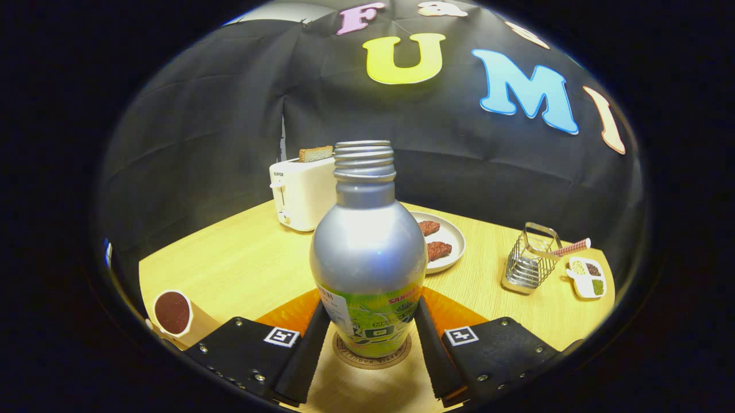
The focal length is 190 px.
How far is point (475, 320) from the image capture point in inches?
3.16

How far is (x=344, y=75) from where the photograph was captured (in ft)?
1.805

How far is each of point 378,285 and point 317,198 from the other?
36.2 centimetres

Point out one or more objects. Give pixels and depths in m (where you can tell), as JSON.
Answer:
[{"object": "uncapped silver bottle", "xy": [368, 252], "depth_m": 0.076}, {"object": "round coaster", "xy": [372, 357]}]

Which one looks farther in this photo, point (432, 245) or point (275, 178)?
point (275, 178)

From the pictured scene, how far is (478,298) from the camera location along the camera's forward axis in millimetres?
220

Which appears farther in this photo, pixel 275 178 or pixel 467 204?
pixel 467 204

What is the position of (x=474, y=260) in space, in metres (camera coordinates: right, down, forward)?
(0.187, 0.098, 0.303)

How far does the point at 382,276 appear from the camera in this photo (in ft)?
0.248

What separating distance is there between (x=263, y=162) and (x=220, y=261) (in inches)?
29.87

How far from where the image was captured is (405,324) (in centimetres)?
10.5

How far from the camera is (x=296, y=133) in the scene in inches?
32.96

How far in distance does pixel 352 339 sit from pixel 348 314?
0.149ft

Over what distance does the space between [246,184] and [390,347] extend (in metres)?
1.011

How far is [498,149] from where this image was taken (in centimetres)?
40.2

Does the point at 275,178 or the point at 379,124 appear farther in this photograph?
the point at 379,124

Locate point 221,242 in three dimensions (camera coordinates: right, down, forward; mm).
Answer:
(-376, 82, 351)

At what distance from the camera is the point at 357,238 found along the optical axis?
0.255ft
